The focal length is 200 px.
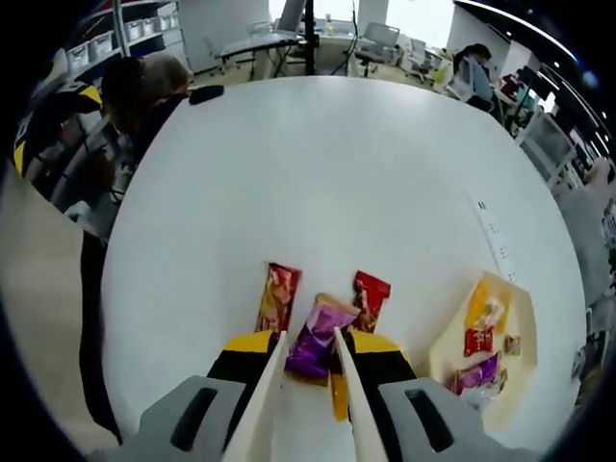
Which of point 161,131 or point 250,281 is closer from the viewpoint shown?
point 250,281

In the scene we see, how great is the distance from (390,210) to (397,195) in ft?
0.091

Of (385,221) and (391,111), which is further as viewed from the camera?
(391,111)

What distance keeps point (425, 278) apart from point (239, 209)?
0.222 meters

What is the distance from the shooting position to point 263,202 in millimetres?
229

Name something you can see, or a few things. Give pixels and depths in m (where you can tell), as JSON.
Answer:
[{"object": "purple snack packet", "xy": [316, 348], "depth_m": 0.144}, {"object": "container", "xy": [486, 351]}]

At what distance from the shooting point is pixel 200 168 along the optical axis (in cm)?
25.8

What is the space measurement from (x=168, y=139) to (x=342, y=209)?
1.243ft

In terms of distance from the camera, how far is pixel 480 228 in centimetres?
22.2

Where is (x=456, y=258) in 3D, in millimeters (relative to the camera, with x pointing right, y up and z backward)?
(175, -25, -201)

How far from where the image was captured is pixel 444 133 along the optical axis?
334 millimetres

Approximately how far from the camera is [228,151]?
0.900 ft

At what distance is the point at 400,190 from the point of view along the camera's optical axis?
244mm

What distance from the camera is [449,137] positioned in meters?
0.329

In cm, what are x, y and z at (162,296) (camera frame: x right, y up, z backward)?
(-16.4, -6.5, -17.2)

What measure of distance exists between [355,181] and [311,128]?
0.134 metres

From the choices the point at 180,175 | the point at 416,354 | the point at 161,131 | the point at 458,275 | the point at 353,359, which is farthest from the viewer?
the point at 161,131

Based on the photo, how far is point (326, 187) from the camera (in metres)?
0.241
